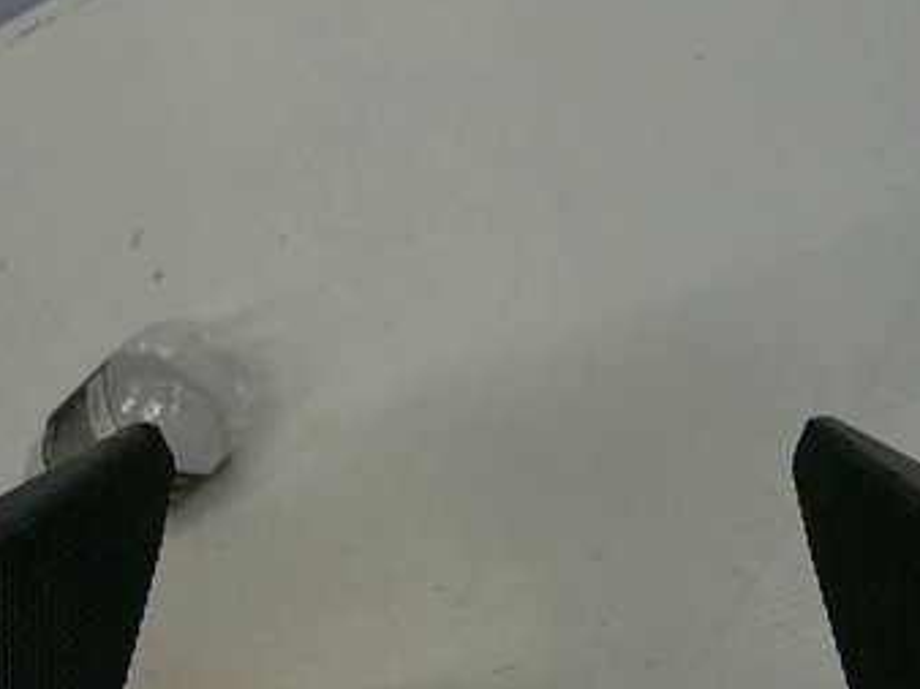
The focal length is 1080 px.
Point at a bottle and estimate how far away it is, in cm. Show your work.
Pixel: (172, 379)
Endpoints: (73, 390), (236, 402)
Apparent size = √((236 − 73)² + (402 − 390)²) = 163 px
Physical size ≈ 6.5 cm
Distance from the camera = focal length × physical size / apparent size = 1080 × 6.5 / 163 = 43.1 cm
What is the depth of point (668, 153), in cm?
42.6
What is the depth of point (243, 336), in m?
0.482
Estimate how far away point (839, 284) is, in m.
0.383
